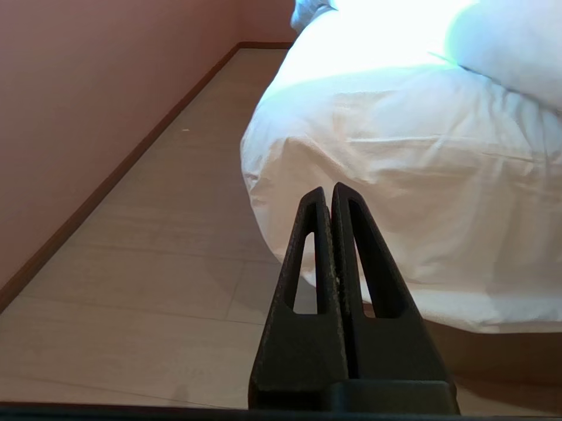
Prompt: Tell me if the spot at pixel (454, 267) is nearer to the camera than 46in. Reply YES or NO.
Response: YES

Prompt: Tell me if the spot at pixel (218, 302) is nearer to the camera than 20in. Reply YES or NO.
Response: NO

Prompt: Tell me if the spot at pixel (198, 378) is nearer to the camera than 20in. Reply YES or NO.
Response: NO

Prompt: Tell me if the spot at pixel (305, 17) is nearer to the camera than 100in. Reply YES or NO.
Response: YES

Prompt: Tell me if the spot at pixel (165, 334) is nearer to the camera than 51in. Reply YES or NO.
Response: YES

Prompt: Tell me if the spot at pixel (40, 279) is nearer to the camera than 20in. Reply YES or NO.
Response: NO

